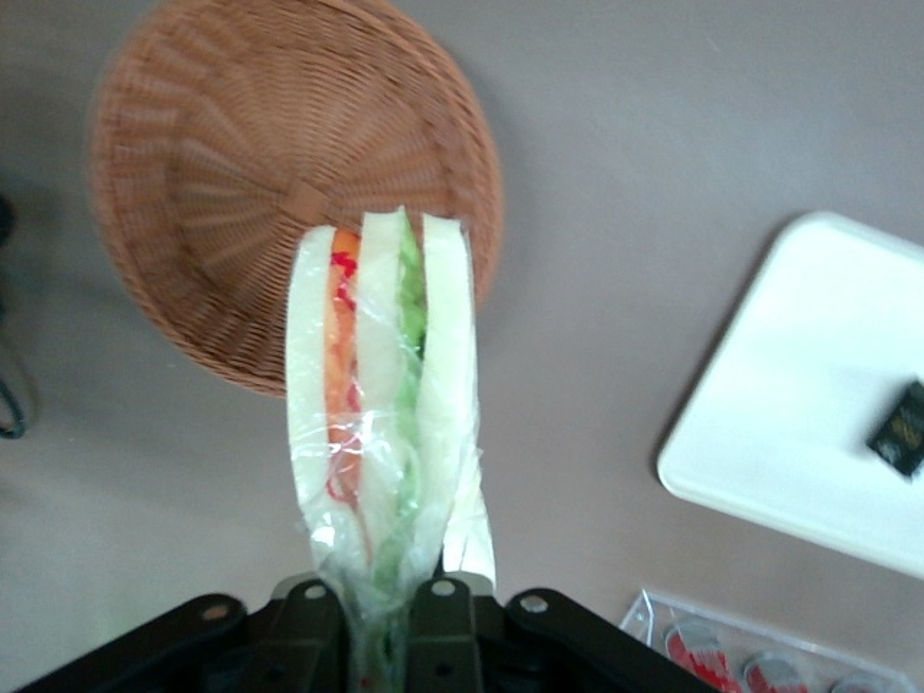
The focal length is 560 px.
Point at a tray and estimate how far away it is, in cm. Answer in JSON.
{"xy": [786, 419], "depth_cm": 48.9}
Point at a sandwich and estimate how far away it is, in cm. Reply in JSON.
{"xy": [384, 391], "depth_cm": 13.1}
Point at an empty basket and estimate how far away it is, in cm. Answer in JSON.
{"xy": [217, 186], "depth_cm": 42.7}
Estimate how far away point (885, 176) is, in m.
0.416
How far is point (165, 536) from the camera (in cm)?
56.7
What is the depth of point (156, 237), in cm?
42.7
